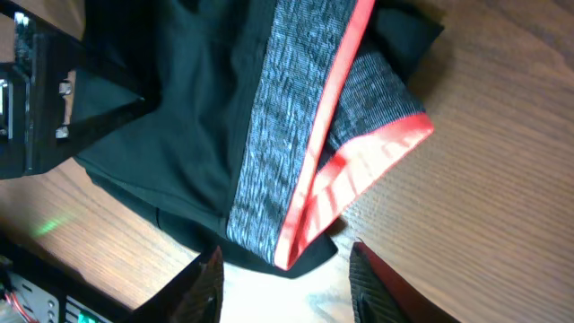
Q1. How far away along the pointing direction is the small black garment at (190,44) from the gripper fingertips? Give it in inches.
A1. 4.8 inches

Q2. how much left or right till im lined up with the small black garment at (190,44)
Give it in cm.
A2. left by 5.9 centimetres

